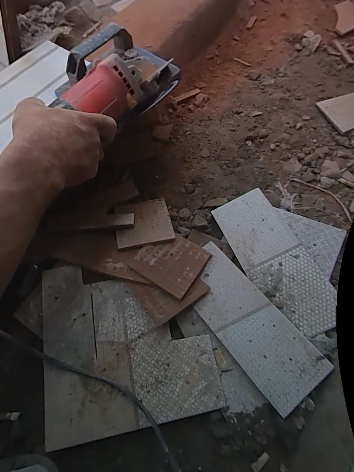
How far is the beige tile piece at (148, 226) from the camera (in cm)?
43.3
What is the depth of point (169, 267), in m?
0.393
